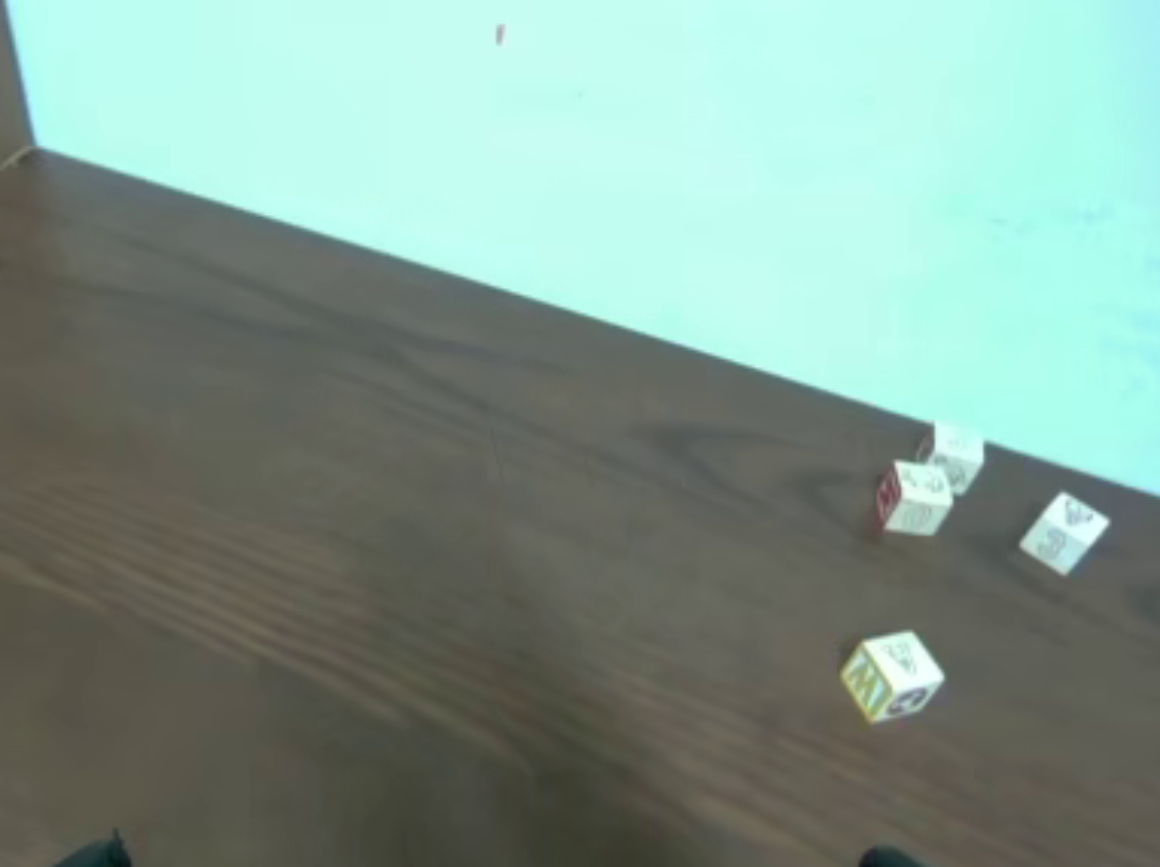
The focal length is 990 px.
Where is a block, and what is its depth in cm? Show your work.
Position in the image: (890, 673)
Edges: (865, 640), (915, 710)
Size in pixels = √((915 − 865)² + (710 − 640)²) = 86 px
Physical size ≈ 4.1 cm
Distance = focal length × physical size ÷ size in pixels = 990 × 4.1 ÷ 86 = 47.2 cm
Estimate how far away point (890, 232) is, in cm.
58.0
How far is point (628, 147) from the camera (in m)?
0.60
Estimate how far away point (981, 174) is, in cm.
54.2
